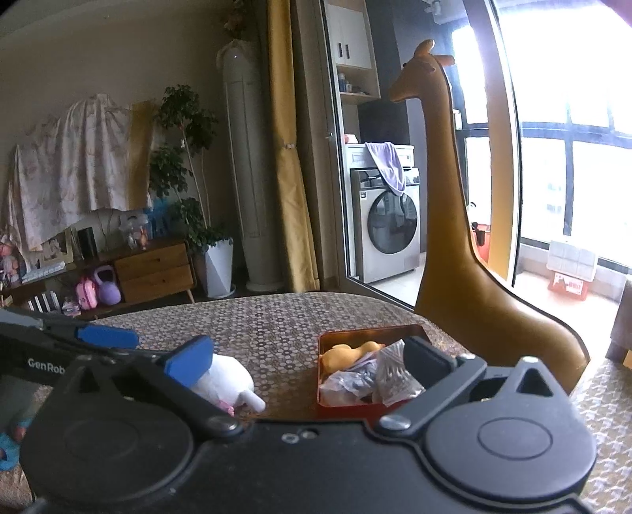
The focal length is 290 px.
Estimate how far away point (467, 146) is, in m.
2.31
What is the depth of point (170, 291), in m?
1.75
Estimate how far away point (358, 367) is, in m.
0.41
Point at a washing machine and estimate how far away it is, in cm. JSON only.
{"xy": [387, 225], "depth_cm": 201.7}
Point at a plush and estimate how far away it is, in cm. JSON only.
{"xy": [225, 380], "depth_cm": 37.1}
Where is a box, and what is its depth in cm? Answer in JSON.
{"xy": [324, 395], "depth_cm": 35.3}
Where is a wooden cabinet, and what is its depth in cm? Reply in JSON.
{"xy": [154, 269], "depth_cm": 167.8}
